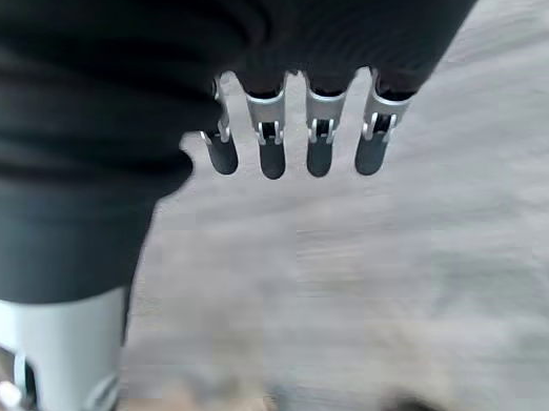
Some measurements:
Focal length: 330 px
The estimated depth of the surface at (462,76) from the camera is 59.1 cm.
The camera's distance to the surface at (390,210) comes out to 58.7 cm.
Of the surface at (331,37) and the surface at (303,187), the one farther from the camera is the surface at (303,187).
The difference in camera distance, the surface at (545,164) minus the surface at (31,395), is 44.5 cm.
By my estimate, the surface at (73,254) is 5.7 cm from the camera.
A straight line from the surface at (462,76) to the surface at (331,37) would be 63.5 cm long.
